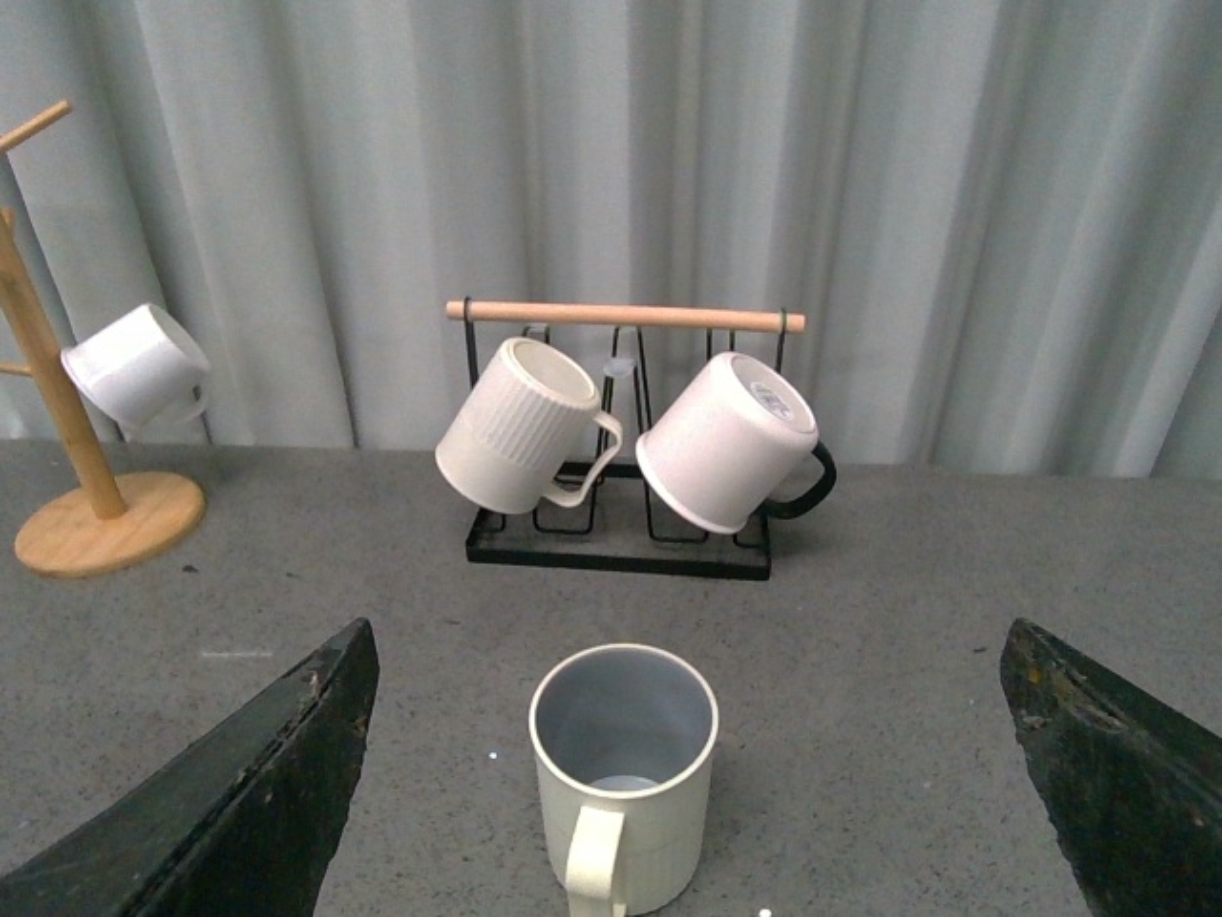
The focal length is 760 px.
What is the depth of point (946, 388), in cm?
68.9
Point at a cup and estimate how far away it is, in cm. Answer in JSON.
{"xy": [627, 765], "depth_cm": 40.5}
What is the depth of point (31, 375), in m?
0.535
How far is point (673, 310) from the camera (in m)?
0.536
